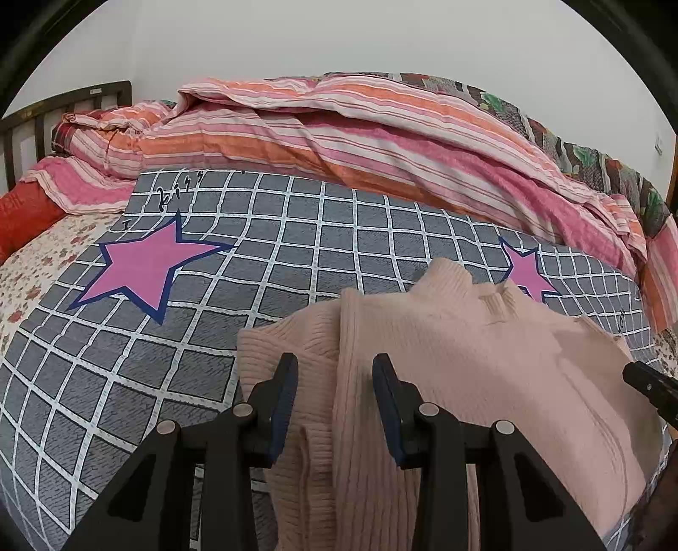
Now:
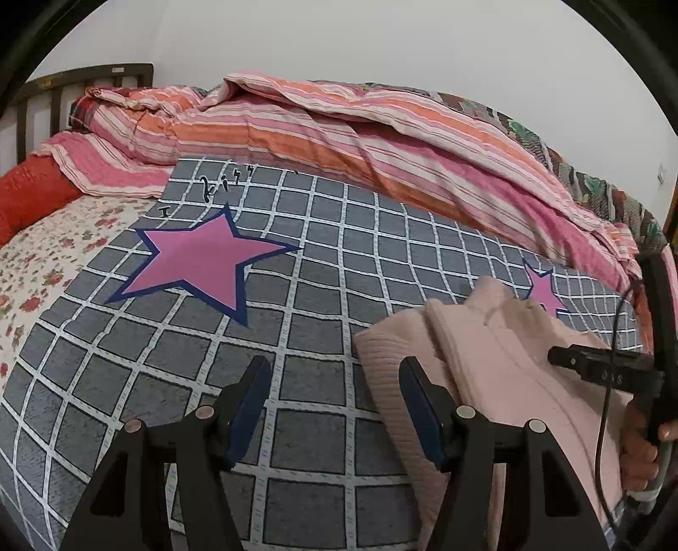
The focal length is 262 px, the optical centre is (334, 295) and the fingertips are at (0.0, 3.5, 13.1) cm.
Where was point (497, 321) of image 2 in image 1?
[448, 309]
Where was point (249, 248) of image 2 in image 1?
[185, 251]
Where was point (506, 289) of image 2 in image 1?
[471, 272]
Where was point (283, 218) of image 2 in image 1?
[227, 218]
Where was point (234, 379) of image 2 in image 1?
[141, 371]
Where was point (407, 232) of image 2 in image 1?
[355, 218]
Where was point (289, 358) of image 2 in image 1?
[186, 353]
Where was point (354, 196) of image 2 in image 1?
[298, 188]
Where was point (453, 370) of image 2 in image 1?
[341, 366]
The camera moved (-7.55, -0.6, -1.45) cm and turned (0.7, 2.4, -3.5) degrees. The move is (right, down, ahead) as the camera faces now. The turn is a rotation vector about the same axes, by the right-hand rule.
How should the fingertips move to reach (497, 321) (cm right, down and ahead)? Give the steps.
Match in image 1: (448, 309)
Lens distortion: too large to triangulate
Estimated depth ≈ 22.0 cm
Right of the camera ≈ 16.0 cm
Down from the camera ≈ 2.6 cm
Offset = (right, down, depth) − fingertips = (16.0, 2.6, 22.0) − (0.0, 3.5, 13.1) = (16.0, -0.9, 8.9) cm
Between the fingers? no
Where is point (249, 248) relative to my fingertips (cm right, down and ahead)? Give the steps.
Match in image 1: (185, 251)
Lens distortion: too large to triangulate
Estimated depth ≈ 24.2 cm
Right of the camera ≈ -8.3 cm
Down from the camera ≈ -4.6 cm
Offset = (right, down, depth) − fingertips = (-8.3, -4.6, 24.2) − (0.0, 3.5, 13.1) = (-8.3, -8.1, 11.1) cm
Between the fingers? no
